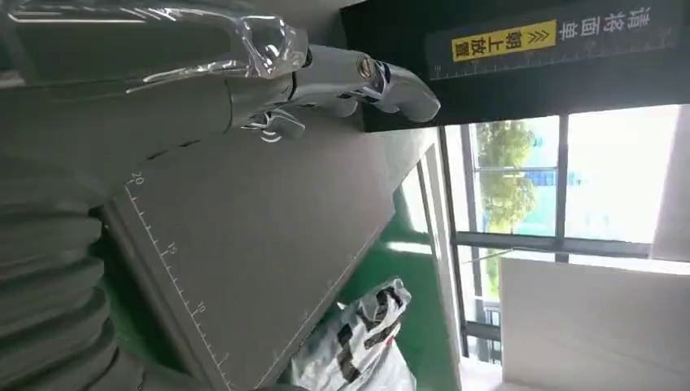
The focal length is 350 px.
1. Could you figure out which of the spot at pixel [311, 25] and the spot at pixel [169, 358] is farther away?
the spot at pixel [311, 25]
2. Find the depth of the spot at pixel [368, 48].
39.8cm
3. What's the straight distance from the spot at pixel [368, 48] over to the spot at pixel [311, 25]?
7.4cm
